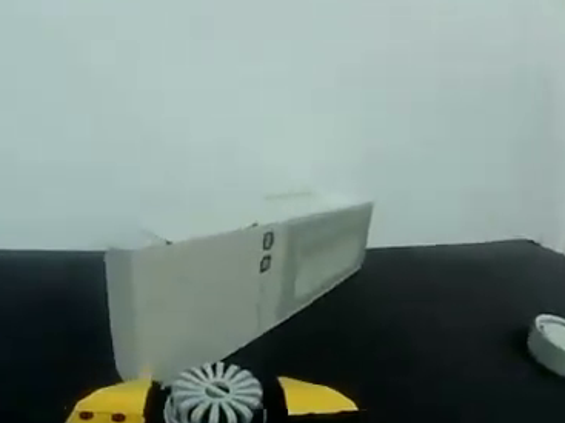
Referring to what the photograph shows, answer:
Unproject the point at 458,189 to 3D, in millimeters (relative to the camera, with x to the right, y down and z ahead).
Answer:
(262, -36, 432)

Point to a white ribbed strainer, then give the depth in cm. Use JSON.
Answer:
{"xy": [214, 403], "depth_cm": 10.0}

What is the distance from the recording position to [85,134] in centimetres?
23.6

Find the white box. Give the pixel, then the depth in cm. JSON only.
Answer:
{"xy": [237, 283], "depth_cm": 13.7}

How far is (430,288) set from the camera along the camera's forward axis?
10.41 inches

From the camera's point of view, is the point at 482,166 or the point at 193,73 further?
the point at 482,166

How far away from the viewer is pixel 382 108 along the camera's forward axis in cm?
34.8

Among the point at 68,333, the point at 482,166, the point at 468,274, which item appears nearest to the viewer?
the point at 68,333

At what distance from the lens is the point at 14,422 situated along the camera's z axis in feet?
0.230

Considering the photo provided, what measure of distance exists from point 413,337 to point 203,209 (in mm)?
208

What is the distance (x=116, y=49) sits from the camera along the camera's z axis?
23.0cm

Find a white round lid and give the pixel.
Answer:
[561,342]

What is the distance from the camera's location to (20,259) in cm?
21.2

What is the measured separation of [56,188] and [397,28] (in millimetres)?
412

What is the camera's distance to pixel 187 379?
0.109 m

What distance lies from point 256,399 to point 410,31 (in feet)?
1.379

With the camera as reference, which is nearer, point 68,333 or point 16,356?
point 16,356

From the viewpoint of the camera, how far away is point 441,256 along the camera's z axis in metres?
0.374

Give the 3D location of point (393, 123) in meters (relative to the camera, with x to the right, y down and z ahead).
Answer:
(0.133, -0.103, 0.359)
